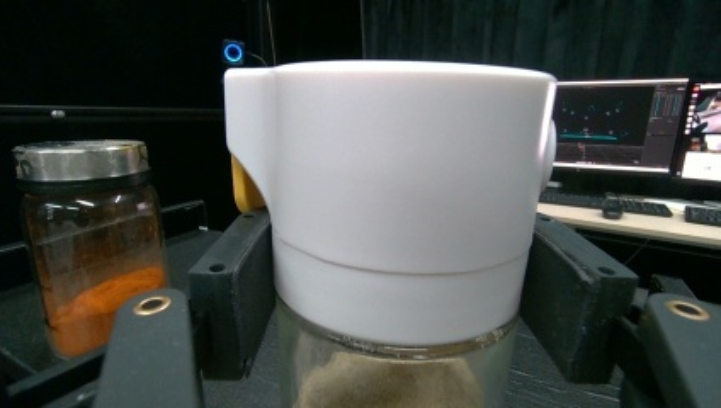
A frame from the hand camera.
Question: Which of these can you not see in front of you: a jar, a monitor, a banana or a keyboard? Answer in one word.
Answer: Banana

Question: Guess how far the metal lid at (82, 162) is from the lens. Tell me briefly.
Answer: About 14.9 centimetres.

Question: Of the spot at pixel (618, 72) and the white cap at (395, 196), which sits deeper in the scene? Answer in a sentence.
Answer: It's the spot at pixel (618, 72).

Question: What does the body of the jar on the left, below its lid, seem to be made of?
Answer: It seems to be made of clear glass or plastic.

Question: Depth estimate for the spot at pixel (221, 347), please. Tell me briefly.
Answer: About 7.1 centimetres from the camera.

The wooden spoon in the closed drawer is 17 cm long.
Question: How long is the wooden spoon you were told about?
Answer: 17 cm

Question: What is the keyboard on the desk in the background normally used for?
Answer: Typing on a computer

